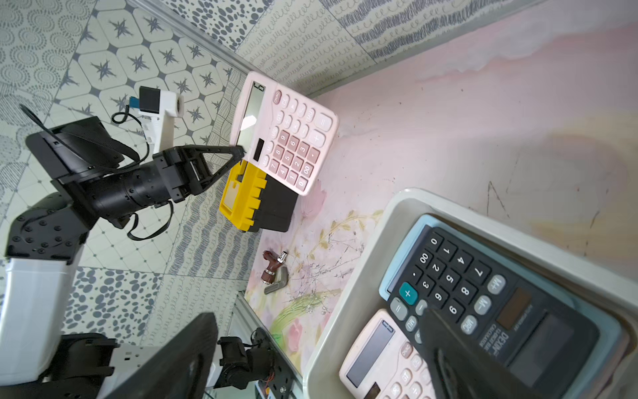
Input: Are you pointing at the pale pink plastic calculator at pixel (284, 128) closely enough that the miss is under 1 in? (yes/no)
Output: no
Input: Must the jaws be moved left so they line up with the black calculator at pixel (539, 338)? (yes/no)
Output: no
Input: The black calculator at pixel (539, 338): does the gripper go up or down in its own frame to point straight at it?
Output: down
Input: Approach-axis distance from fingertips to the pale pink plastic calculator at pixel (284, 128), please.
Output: 0.259 m
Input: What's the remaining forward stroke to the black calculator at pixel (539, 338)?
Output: 0.045 m
